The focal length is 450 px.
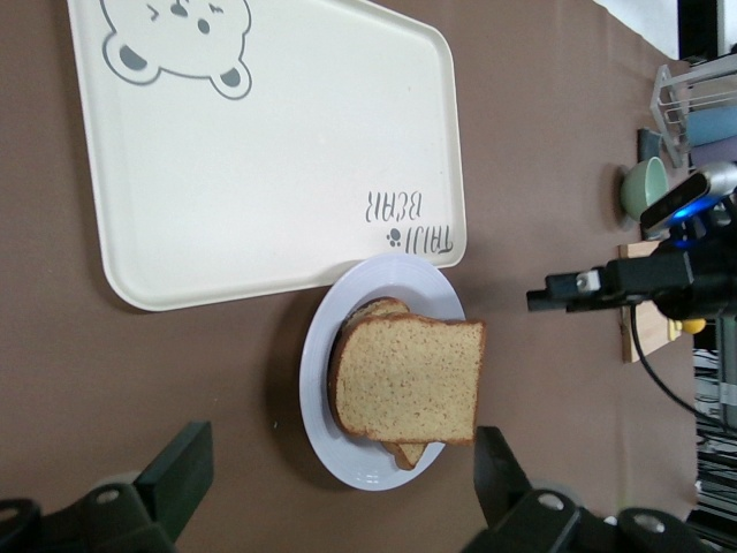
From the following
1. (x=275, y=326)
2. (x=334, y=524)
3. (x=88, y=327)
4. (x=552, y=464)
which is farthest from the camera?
(x=552, y=464)

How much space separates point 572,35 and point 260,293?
72.5cm

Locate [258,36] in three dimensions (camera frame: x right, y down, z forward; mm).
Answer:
(-93, -200, 362)

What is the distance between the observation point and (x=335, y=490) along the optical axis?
0.41 meters

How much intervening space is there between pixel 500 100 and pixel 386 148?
240 millimetres

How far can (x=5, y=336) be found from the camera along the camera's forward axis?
10.06 inches

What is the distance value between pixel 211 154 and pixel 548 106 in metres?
0.56

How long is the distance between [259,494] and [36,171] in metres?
0.28

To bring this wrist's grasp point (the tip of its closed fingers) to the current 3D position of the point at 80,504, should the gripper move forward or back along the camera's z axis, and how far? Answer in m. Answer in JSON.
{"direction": "back", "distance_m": 0.062}

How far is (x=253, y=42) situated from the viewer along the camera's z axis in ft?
1.18

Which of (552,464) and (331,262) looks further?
(552,464)

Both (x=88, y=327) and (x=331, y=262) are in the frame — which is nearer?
(x=88, y=327)

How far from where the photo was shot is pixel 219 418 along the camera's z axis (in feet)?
1.11

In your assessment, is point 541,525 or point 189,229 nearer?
point 541,525

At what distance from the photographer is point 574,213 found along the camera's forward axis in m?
0.75

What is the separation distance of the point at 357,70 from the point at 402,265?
0.638 ft

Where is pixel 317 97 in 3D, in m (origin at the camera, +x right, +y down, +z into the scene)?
(-0.049, -0.166, 0.400)

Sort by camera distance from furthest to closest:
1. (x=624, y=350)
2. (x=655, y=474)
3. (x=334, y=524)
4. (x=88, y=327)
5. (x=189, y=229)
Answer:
(x=655, y=474)
(x=624, y=350)
(x=334, y=524)
(x=189, y=229)
(x=88, y=327)

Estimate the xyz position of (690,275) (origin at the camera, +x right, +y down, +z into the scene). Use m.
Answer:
(0.251, -0.004, 0.349)

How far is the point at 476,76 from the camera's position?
56.6cm

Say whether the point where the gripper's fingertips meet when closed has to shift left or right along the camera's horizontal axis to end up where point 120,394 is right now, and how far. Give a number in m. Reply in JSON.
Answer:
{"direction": "left", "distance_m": 0.157}

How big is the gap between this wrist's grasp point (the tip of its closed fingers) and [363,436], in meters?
0.22

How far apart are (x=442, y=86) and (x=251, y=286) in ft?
1.09

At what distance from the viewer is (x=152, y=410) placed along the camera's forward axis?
0.31 m

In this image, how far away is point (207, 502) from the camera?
333 mm

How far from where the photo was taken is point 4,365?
0.26m

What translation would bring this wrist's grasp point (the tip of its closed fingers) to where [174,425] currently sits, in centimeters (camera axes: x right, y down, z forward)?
(-13.1, 4.1, 15.3)
